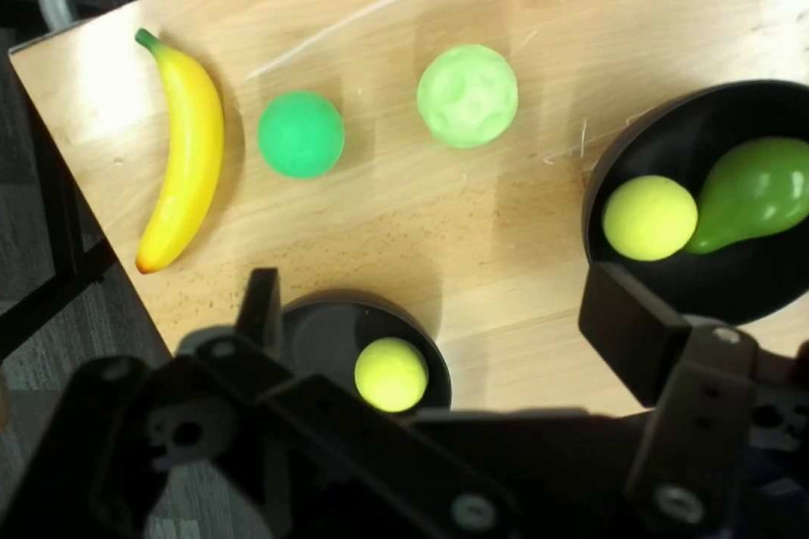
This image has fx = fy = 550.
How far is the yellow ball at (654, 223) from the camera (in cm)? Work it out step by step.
Physical size ~ 5.6 cm
Edges: (618, 187), (680, 249)
Size in pixels = sqrt((680 - 618)**2 + (249 - 187)**2) = 88 px
Depth = focal length * physical size / size in pixels = 550 * 5.6 / 88 = 35.0 cm
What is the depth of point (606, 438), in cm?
9.0
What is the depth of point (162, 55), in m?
0.37
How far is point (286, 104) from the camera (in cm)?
35.2
